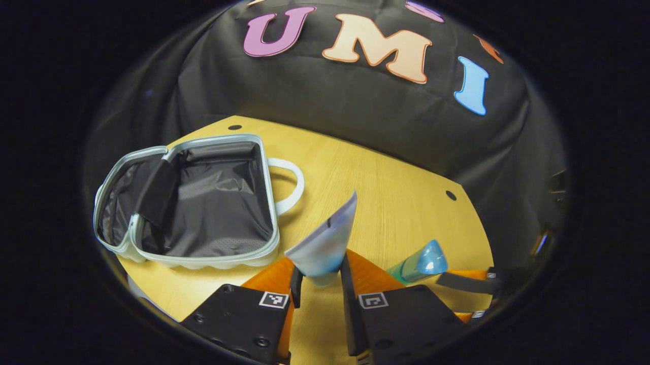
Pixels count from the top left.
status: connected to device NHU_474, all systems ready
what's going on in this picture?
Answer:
a gripper with orange fingers is holding a tube over a table, with an open case nearby and big colorful letters on a dark cloth behind.
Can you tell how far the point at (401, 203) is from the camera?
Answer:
15.2 inches.
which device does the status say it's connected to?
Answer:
it's connected to NHU_474.
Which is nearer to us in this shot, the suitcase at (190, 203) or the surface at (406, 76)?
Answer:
The suitcase at (190, 203).
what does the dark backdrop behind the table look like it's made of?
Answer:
it looks like it's made of black fabric.
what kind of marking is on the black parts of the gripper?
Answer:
square black and white tags
